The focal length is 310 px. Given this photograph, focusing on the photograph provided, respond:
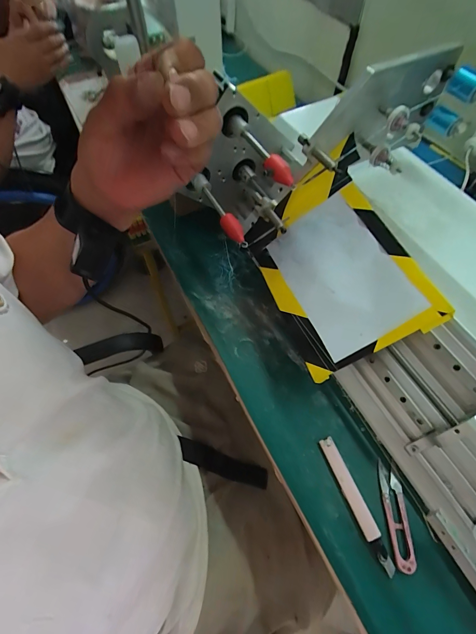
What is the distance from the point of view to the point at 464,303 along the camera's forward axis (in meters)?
0.34

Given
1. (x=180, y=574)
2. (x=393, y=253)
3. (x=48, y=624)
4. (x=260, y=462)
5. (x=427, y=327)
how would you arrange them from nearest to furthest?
1. (x=48, y=624)
2. (x=427, y=327)
3. (x=393, y=253)
4. (x=180, y=574)
5. (x=260, y=462)

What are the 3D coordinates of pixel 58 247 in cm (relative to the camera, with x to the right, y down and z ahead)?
(-20.9, -8.1, 36.6)

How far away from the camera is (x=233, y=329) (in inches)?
17.44

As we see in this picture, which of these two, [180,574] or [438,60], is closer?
[438,60]

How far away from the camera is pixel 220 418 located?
1.774ft

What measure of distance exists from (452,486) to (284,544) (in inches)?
10.08

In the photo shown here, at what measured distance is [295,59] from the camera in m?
0.86

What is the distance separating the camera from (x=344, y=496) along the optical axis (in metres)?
0.34

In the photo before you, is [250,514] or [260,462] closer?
[250,514]

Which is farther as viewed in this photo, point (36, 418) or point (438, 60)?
point (438, 60)

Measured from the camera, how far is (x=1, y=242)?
0.36 metres

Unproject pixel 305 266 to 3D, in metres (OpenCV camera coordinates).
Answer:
(0.080, -0.060, 0.373)

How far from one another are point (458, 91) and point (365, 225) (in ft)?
0.53

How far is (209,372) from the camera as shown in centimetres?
56.3

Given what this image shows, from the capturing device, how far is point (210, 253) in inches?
20.38

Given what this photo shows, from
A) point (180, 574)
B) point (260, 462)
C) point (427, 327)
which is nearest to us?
point (427, 327)

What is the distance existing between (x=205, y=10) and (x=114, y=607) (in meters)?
1.03

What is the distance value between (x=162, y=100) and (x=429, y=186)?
0.36m

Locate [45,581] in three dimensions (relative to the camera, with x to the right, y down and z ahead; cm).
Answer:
(-11.7, 16.2, 19.2)

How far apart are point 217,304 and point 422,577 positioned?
0.38 metres

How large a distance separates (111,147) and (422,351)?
0.34 metres

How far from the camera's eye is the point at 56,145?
1021 mm
